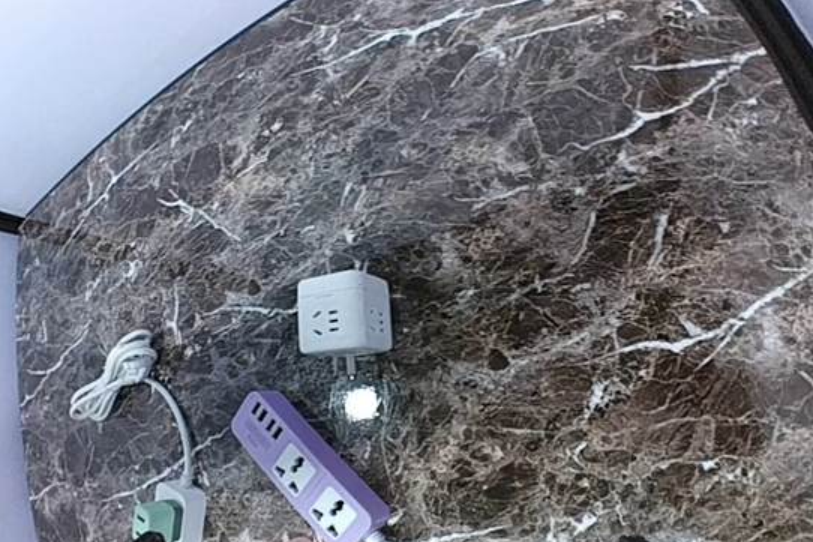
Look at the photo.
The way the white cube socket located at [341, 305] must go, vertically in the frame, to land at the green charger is down.
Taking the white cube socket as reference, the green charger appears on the left side in the photo.
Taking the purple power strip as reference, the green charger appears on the left side in the photo.
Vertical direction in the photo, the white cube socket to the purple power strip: down.
